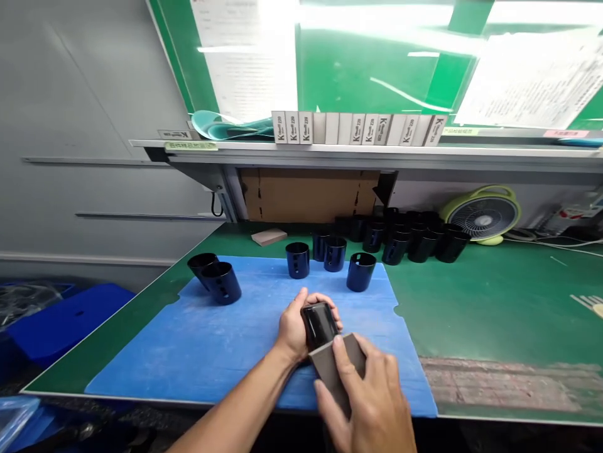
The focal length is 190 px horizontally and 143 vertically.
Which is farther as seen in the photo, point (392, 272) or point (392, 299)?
point (392, 272)

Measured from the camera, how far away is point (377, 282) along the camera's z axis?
18.58 inches

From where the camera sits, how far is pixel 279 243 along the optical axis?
66.1 centimetres

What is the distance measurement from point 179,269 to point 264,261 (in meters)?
0.228

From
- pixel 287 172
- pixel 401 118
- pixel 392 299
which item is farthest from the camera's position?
pixel 287 172

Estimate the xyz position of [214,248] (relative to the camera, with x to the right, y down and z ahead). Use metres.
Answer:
(-0.281, 0.095, 0.669)

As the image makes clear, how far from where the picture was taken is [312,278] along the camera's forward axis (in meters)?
0.498

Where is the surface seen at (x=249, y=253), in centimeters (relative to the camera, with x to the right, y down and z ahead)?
(-15.9, 11.3, 63.4)

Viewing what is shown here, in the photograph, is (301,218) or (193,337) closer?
(193,337)

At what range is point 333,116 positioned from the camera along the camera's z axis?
1.169ft

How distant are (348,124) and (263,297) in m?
0.512

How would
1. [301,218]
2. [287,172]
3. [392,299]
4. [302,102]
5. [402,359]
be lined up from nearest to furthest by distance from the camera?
[402,359]
[392,299]
[302,102]
[287,172]
[301,218]

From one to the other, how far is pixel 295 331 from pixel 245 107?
2.219ft

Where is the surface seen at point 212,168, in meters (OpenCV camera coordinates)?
(-0.283, -0.247, 0.663)

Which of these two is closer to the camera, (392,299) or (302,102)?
(392,299)

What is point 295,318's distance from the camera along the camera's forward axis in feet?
1.030

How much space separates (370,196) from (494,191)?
1.208ft

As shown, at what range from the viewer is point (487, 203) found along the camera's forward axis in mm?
542

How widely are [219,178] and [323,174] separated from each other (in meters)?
0.361

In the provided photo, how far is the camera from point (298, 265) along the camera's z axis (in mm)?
469

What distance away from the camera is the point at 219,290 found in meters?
0.402

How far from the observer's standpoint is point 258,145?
415 millimetres

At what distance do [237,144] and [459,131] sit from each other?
57.5 cm
